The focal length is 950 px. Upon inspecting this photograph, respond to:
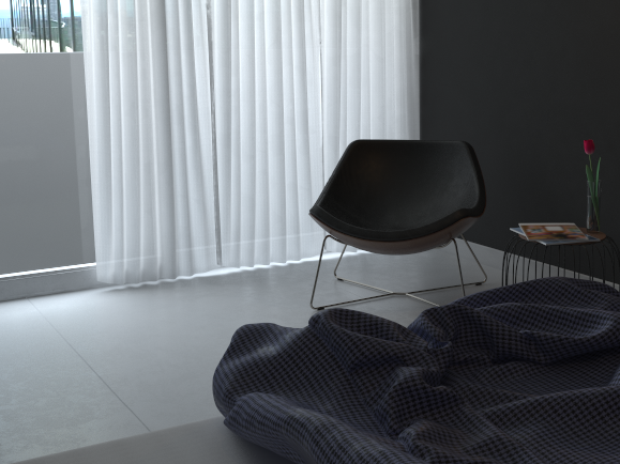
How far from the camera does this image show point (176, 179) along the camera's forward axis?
474cm

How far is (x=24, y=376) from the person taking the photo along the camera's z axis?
11.4ft

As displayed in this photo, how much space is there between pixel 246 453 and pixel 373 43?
3.71 metres

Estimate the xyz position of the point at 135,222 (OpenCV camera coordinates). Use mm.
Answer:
(-832, -47, 4641)

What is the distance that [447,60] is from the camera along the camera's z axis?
5004 millimetres

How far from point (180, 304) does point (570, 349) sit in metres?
2.82

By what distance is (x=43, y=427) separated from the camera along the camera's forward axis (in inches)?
119

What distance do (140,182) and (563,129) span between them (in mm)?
2030

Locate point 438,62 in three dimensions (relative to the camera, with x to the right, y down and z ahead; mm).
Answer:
(699, -925, 5080)

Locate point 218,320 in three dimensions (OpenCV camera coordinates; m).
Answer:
(-0.38, 0.37, 4.09)

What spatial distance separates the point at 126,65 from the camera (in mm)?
4524

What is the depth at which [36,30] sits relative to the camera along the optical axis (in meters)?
4.43

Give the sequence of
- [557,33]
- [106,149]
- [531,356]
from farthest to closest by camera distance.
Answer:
[106,149] → [557,33] → [531,356]

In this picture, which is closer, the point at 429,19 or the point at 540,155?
the point at 540,155

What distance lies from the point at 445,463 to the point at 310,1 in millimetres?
3780

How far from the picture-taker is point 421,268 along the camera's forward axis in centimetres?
487

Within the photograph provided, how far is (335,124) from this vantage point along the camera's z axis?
198 inches

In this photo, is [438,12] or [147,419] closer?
[147,419]

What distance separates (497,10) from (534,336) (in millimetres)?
3118

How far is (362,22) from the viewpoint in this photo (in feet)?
16.6

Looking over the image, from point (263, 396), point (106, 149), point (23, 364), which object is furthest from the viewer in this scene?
point (106, 149)

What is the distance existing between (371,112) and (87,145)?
153 cm

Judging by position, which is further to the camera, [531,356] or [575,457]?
[531,356]
